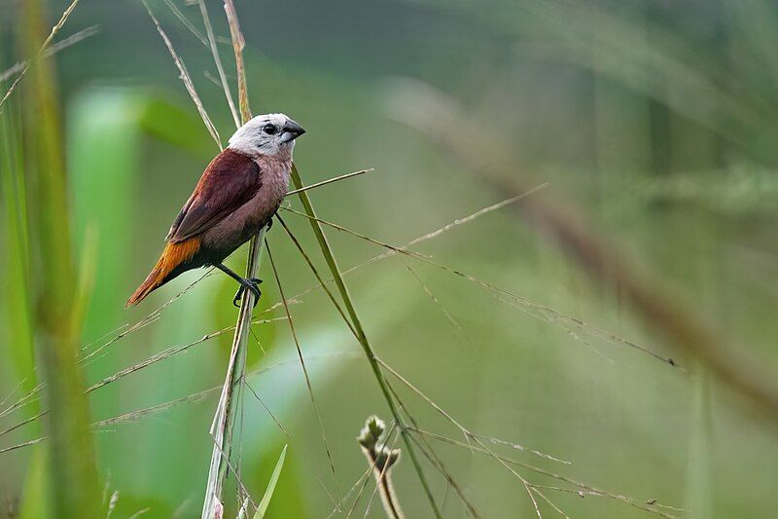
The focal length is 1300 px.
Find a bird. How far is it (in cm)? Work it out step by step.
Pixel: (229, 204)
Edge pixels: (126, 308), (290, 119)
Span in the image = sqrt((290 - 126)**2 + (308 - 119)**2) = 250 px
Actual span ~ 10.5 cm
Depth = focal length * actual span / span in the image = 1300 * 10.5 / 250 = 54.6 cm
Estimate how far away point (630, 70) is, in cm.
74.6
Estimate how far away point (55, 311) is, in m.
0.327
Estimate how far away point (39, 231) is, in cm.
32.7
